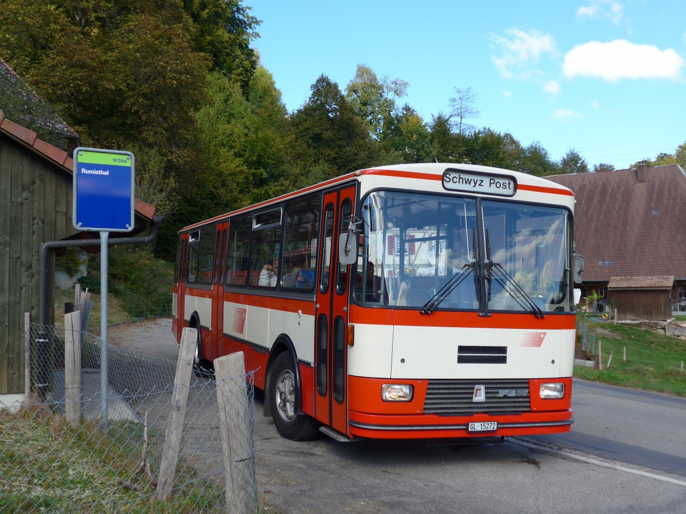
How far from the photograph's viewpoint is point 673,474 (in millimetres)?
7297

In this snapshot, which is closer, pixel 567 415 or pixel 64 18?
pixel 567 415

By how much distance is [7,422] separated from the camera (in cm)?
700

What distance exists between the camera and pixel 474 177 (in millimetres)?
7406

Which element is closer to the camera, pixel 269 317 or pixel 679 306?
pixel 269 317

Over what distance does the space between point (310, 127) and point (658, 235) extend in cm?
2833

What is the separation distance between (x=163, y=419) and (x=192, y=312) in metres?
5.77

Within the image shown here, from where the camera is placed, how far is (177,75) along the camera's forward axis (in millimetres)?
31484

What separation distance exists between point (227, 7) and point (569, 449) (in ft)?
160

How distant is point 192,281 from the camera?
1481 cm

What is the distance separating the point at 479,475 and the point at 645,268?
48458 mm

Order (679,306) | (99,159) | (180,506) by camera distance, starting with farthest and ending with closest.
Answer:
(679,306)
(99,159)
(180,506)

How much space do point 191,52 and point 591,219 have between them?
1376 inches

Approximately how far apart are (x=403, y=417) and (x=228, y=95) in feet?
156

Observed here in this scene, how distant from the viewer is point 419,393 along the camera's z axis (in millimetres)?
6801

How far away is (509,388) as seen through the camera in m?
7.17

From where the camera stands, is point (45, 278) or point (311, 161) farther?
point (311, 161)

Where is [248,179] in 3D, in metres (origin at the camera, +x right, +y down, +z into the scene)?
(-6.95, -5.77, 51.22)

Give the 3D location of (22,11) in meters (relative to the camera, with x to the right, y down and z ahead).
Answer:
(-13.02, -9.96, 28.11)

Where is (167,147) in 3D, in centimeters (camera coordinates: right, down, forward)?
(-862, -537, 3397)

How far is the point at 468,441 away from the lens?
8.41 m

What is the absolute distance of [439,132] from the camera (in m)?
61.8

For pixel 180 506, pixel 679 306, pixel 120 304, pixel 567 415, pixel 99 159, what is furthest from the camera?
pixel 679 306
